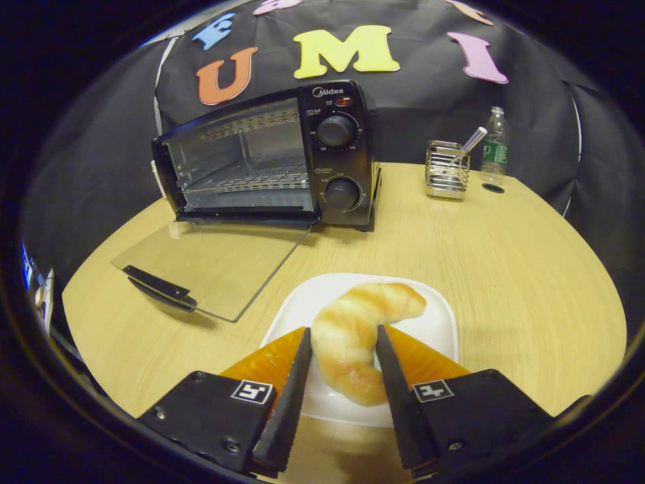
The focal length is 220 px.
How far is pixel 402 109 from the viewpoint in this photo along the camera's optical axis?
20.13 inches

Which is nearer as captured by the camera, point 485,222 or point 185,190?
point 485,222

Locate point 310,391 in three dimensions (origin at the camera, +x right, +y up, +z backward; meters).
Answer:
(-0.011, -0.110, -0.109)

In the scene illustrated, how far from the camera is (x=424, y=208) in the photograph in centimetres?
29.6

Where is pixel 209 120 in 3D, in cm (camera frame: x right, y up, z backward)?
(-15.0, 17.6, -20.6)

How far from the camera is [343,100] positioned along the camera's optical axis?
0.510 feet

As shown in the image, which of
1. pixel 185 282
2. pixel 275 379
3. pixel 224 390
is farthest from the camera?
pixel 185 282

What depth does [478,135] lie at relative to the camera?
0.680 ft

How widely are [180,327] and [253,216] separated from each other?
0.182 metres

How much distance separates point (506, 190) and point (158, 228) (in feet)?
2.586

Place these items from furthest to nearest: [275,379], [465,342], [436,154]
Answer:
[436,154], [465,342], [275,379]

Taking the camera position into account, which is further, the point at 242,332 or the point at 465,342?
the point at 242,332

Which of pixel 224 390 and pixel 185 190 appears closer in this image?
pixel 224 390

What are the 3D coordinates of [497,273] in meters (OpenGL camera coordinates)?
(0.178, -0.036, -0.164)

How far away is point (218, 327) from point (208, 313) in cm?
2.4

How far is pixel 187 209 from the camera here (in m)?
0.321

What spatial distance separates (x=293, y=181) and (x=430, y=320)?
28.3 cm

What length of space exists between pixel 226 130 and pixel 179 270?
27.0 cm

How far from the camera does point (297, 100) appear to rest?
16.8 centimetres

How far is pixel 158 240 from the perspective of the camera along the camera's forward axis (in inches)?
13.25

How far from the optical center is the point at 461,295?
0.155 m

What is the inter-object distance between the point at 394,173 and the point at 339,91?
34.0 centimetres

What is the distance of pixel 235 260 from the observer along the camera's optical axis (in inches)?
9.94
